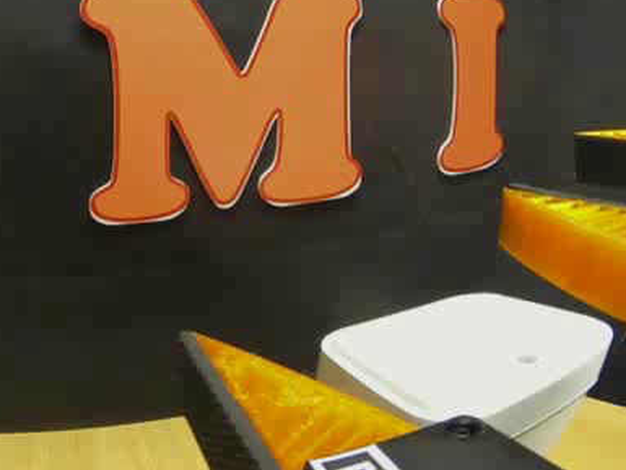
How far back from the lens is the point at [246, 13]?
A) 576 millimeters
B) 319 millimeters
A

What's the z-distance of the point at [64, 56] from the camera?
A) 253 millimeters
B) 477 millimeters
B

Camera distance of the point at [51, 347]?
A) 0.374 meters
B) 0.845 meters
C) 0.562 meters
C

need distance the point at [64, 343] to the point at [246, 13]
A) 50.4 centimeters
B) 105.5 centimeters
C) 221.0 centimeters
A

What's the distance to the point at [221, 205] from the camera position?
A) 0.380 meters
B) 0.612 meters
B

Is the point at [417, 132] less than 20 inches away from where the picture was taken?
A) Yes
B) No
B

